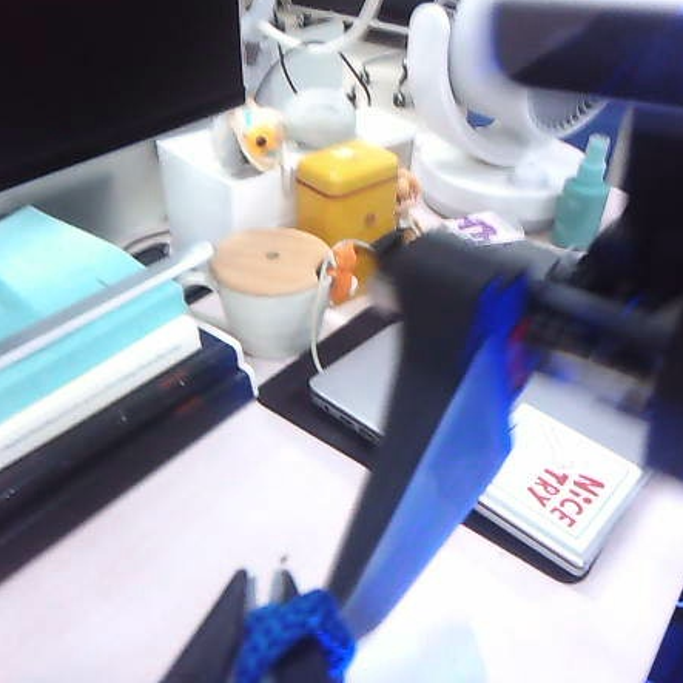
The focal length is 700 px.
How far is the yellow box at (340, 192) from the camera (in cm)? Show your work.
Actual size ~ 9.0 cm
Endpoints: (296, 192), (395, 192)
Apparent size = 395 - 296 = 99 px
Distance from the camera = focal length * actual size / apparent size = 700 * 9.0 / 99 = 63.6 cm
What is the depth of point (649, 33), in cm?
9.2
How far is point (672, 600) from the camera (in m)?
0.41
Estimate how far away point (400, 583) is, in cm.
14.6
